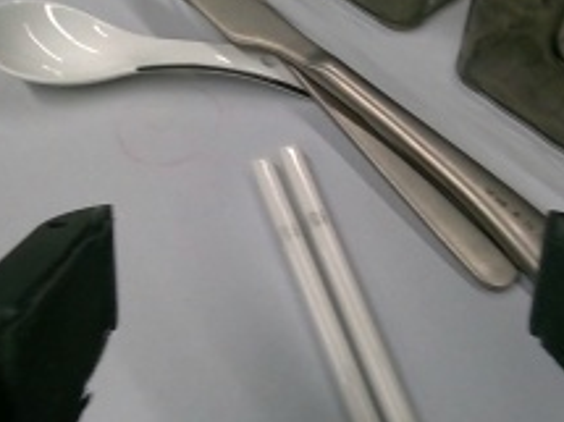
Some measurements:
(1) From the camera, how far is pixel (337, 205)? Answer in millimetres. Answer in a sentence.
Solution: The distance from the camera to pixel (337, 205) is 184 mm.
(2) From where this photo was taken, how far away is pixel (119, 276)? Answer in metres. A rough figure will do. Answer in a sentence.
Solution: Pixel (119, 276) lies at roughly 0.18 m from the camera.
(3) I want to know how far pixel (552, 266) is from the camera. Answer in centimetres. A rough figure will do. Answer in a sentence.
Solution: The camera is separated from pixel (552, 266) by 9 cm.
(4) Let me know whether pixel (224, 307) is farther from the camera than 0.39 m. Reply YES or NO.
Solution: NO
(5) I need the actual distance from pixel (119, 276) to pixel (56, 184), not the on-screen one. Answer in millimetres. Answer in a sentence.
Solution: The estimated distance from pixel (56, 184) to pixel (119, 276) is 46 mm.
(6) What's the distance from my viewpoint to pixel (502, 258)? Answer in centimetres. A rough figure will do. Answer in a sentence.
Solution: Seen from the camera, pixel (502, 258) lies at a depth of 17 cm.
